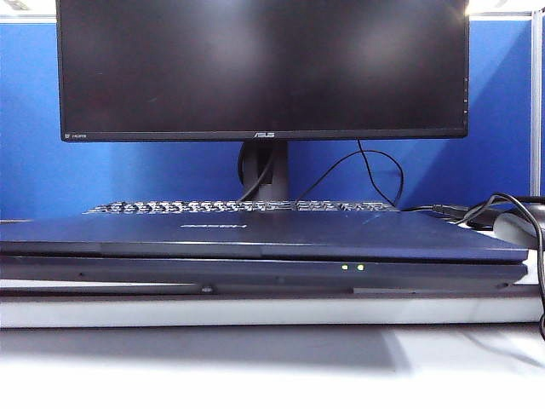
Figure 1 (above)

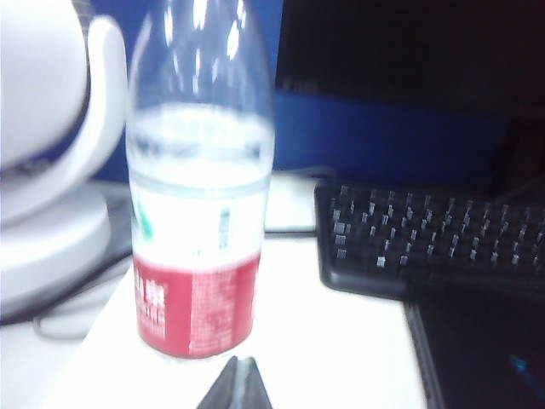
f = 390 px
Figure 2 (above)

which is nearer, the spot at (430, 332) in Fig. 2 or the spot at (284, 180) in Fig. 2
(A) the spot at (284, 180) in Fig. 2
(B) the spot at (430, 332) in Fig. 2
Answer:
(B) the spot at (430, 332) in Fig. 2
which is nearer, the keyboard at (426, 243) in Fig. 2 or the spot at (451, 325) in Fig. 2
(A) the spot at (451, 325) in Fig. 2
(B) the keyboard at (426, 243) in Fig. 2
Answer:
(A) the spot at (451, 325) in Fig. 2
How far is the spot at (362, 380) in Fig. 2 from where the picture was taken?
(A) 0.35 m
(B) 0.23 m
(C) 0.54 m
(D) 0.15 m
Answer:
(B) 0.23 m
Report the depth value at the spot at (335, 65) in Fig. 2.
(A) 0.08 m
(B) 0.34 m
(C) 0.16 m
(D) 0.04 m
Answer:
(B) 0.34 m
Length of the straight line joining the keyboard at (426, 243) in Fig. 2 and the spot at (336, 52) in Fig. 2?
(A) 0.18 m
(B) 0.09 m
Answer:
(A) 0.18 m
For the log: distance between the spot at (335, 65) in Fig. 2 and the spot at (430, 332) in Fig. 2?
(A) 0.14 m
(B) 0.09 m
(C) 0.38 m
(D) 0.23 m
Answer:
(D) 0.23 m
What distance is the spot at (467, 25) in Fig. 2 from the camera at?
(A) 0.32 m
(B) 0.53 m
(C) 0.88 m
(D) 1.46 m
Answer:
(A) 0.32 m
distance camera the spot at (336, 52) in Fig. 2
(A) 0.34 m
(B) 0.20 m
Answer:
(A) 0.34 m
